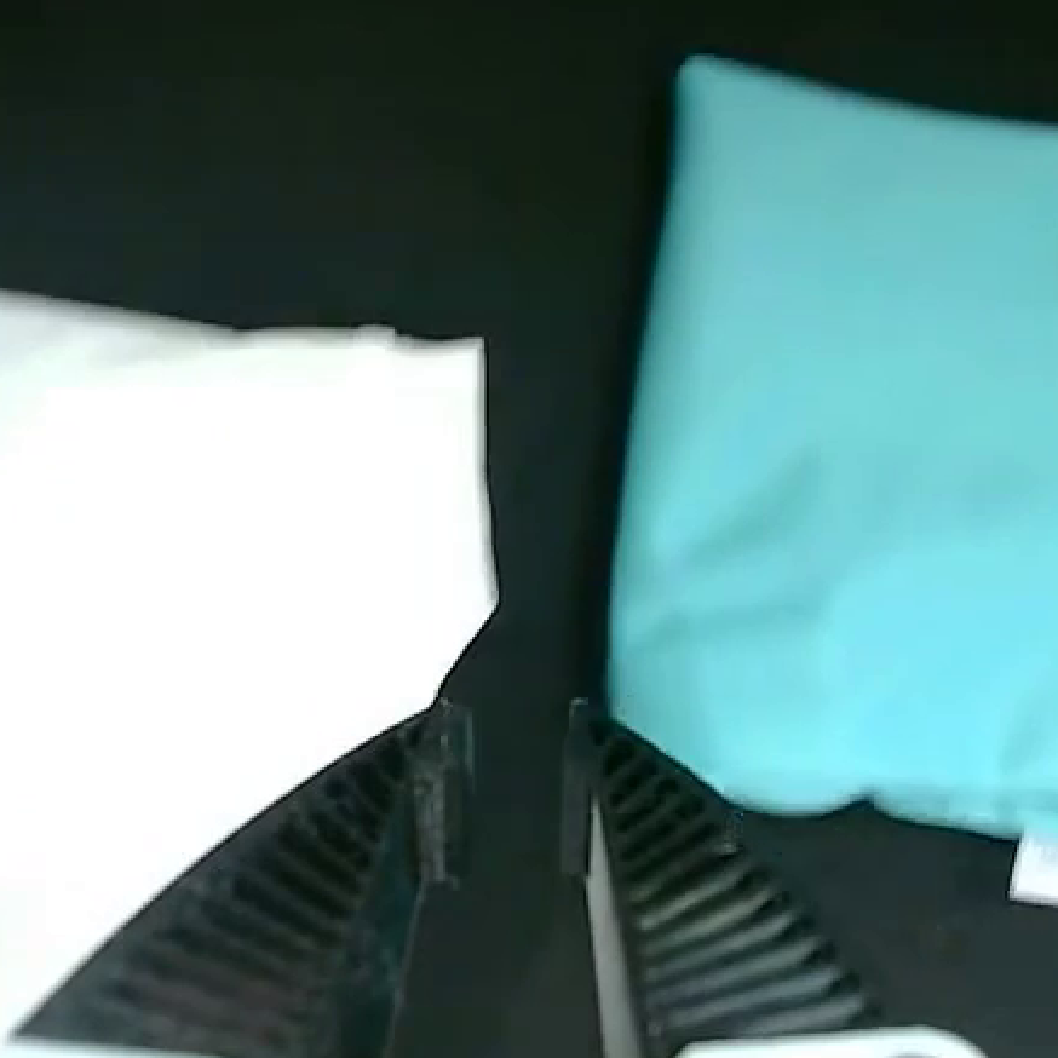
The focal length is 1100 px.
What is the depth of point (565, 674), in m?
0.25
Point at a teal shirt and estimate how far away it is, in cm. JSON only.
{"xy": [947, 463], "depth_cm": 24.1}
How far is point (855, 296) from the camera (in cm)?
23.8
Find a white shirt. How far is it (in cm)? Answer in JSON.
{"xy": [102, 558], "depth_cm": 24.0}
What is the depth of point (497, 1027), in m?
0.26
